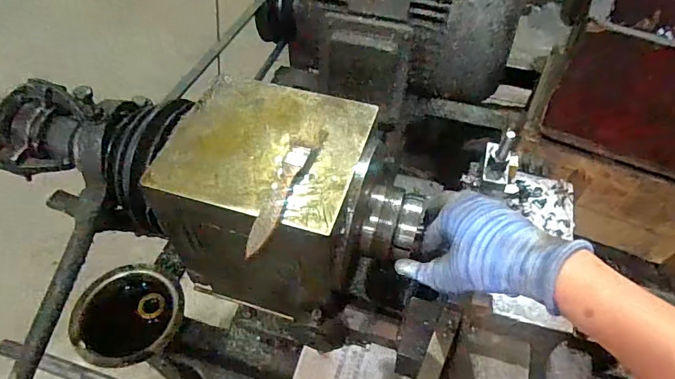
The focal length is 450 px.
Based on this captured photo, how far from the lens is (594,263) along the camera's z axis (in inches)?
12.13

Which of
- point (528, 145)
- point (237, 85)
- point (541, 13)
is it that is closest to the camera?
point (237, 85)

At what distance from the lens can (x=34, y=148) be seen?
49.9cm

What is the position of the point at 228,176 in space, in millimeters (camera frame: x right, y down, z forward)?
(-94, -11, 390)

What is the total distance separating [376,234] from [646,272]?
0.494 m

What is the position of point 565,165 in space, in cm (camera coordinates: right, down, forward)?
(30.1, -3.1, 60.2)

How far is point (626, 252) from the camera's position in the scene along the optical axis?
67.0 centimetres

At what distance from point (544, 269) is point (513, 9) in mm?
410

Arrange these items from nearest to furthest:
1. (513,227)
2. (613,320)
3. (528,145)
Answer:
(613,320) → (513,227) → (528,145)

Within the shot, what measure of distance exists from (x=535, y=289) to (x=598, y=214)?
1.317ft

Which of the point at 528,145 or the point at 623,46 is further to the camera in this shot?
the point at 528,145

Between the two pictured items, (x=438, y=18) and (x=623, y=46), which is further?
(x=438, y=18)

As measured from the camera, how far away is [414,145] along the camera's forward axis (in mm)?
1267

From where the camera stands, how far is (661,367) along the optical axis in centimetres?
27.1

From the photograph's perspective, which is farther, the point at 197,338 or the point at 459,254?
the point at 197,338

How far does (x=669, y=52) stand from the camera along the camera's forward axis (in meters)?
0.454

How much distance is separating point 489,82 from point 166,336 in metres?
0.540

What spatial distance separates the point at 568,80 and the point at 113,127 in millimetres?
502

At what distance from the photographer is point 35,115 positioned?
49.9 cm

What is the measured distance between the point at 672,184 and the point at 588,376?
0.275 m

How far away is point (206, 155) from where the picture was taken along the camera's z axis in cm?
40.5

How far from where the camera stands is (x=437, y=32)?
60.8cm

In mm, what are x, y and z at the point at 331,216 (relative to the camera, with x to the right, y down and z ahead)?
(-5, 21, 361)
